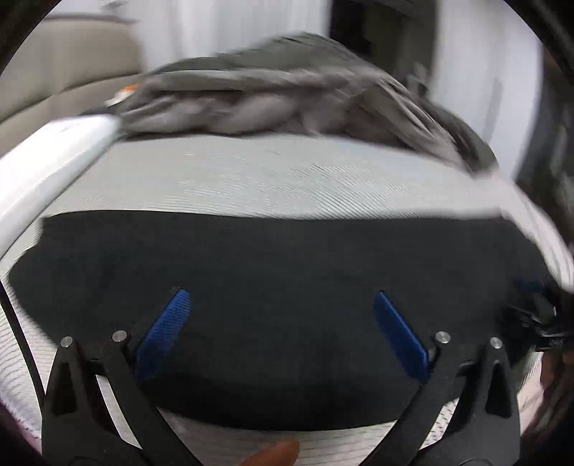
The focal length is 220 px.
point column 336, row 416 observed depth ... 4 inches
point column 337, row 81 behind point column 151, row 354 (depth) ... 17 inches
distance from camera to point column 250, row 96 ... 19 inches
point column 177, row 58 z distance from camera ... 41 inches
